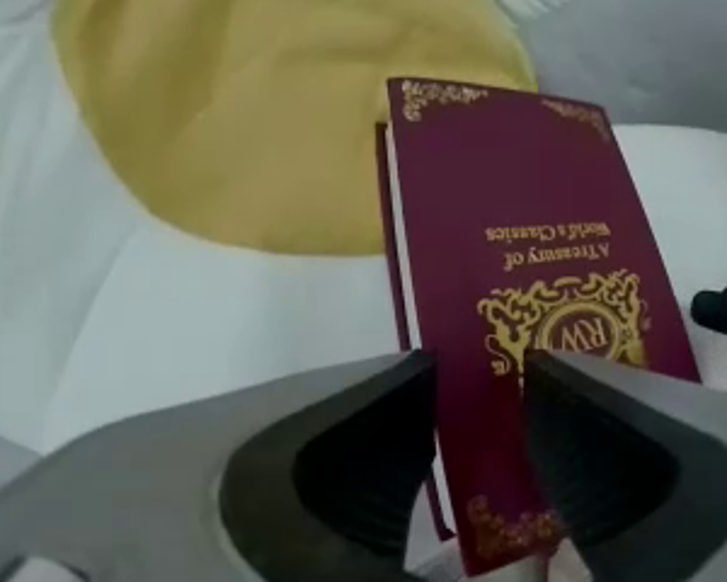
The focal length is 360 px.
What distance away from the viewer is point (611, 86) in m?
0.28

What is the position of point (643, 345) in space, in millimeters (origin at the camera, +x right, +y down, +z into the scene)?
(134, 37, 153)

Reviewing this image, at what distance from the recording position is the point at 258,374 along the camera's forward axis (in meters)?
0.19

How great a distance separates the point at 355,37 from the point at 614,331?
0.765 feet

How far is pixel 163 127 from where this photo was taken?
175 millimetres

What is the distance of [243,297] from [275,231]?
0.117 ft

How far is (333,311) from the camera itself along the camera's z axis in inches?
7.96

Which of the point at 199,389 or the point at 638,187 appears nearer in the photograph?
the point at 199,389

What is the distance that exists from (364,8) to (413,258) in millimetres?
189

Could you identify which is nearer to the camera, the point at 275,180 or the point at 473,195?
the point at 473,195

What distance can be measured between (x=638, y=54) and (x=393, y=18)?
0.28 meters

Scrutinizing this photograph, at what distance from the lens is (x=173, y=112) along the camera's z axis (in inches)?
6.93

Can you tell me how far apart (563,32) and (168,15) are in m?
0.38

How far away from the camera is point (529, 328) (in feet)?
0.49

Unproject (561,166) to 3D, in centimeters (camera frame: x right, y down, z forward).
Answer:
(10.4, -6.4, 16.8)

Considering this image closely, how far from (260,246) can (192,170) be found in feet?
0.17

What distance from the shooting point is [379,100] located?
0.21 meters

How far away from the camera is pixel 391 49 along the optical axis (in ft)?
0.70

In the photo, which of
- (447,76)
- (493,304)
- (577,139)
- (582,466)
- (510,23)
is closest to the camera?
(582,466)

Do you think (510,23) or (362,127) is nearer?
(362,127)

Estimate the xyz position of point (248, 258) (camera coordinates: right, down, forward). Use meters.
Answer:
(-0.058, -0.015, 0.195)

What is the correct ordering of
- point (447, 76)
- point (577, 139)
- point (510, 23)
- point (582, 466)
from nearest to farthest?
point (582, 466) < point (577, 139) < point (447, 76) < point (510, 23)

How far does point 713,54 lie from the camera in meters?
0.22
